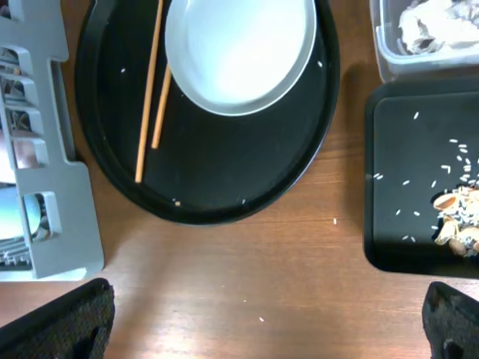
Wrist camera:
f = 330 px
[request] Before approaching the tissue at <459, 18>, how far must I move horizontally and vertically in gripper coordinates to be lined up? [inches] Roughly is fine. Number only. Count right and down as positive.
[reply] [7, -3]
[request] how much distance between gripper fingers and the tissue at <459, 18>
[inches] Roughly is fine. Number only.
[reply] 12
